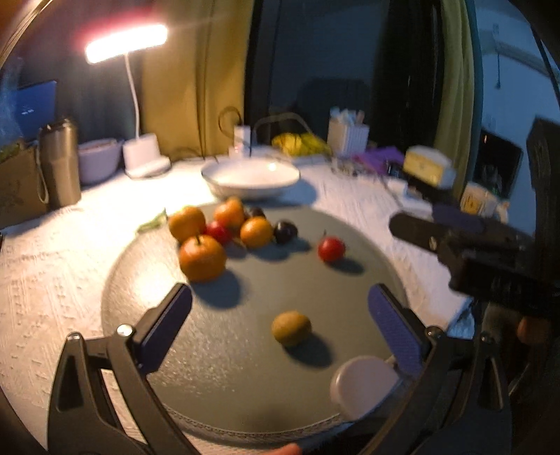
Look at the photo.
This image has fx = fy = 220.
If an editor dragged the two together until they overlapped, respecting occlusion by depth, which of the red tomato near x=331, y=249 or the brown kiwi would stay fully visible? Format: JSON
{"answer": "the brown kiwi"}

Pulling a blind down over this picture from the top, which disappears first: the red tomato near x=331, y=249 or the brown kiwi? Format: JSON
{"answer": "the red tomato"}

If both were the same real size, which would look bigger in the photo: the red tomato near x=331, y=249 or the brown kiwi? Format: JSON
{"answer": "the brown kiwi"}

